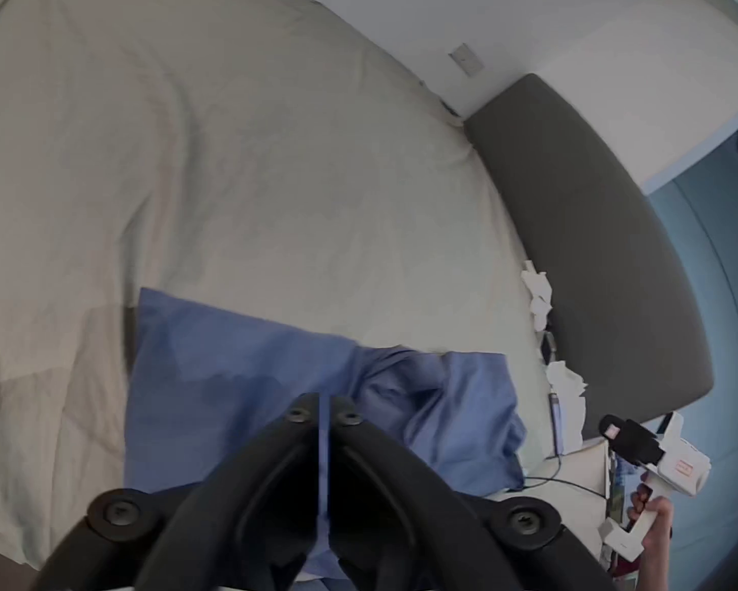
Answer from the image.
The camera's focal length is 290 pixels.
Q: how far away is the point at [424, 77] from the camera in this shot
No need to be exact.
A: The camera is 1.11 m from the point at [424, 77].
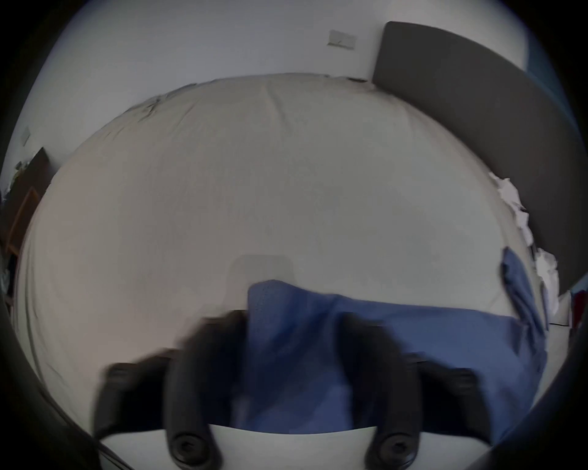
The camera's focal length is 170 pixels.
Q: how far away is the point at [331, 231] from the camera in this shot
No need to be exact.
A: The camera is 0.13 m from the point at [331, 231].
